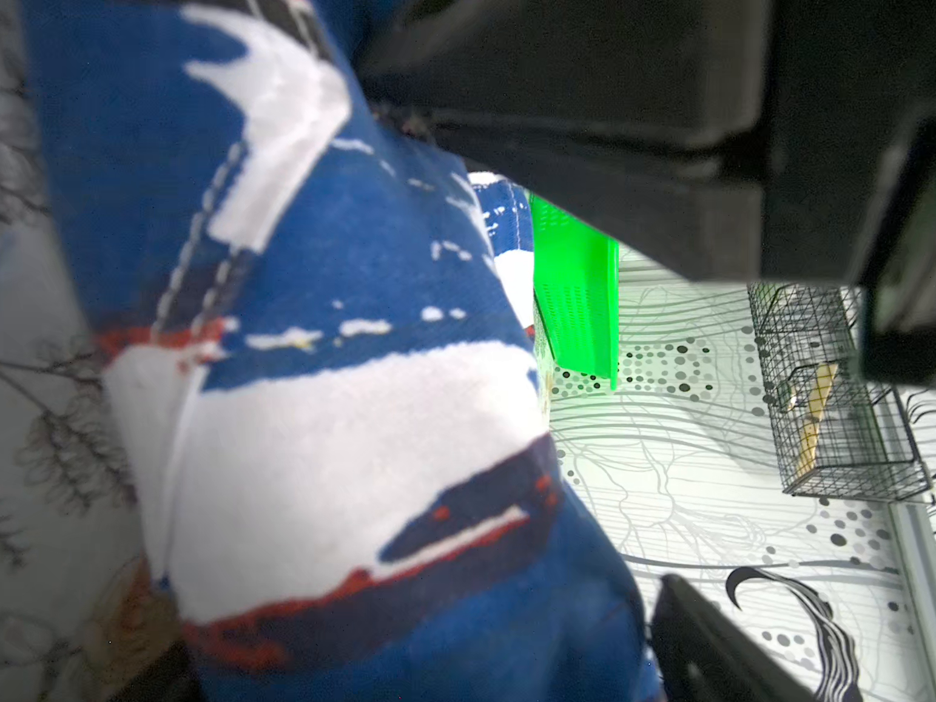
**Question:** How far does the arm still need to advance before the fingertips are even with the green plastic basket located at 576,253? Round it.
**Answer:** 38 cm

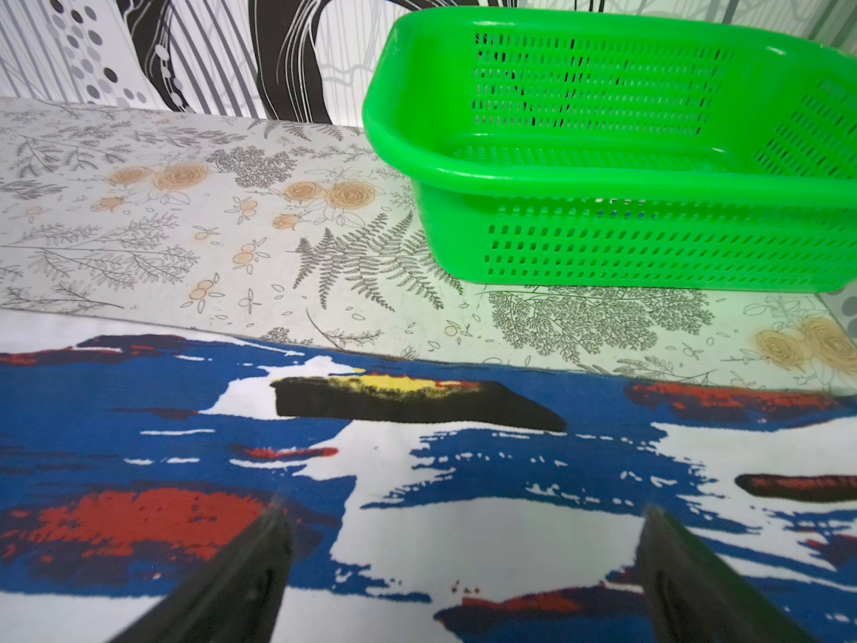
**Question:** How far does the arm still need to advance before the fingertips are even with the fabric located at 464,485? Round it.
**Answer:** 6 cm

